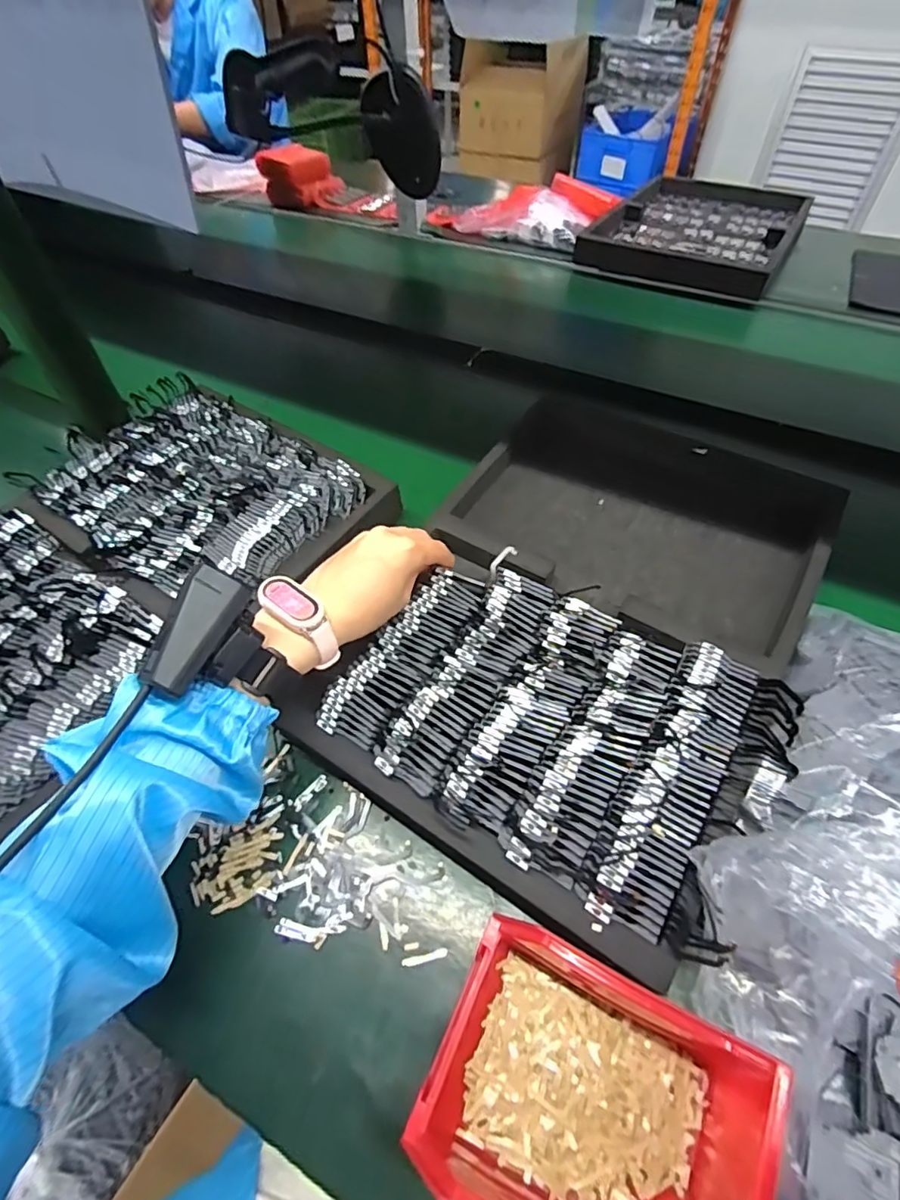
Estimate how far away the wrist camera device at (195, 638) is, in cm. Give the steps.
Endpoints: (227, 575), (160, 693)
Actual span ≈ 7.3 cm
Apparent span = √((227 - 160)² + (693 - 575)²) = 136 px
Focal length ≈ 550 px
Distance = focal length · actual span / apparent span = 550 · 7.3 / 136 = 29.5 cm
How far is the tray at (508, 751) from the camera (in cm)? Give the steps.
Endpoints: (289, 686), (723, 953)
Actual span ≈ 34.3 cm
Apparent span = √((723 - 289)² + (953 - 686)²) = 510 px
Distance = focal length · actual span / apparent span = 550 · 34.3 / 510 = 37.0 cm
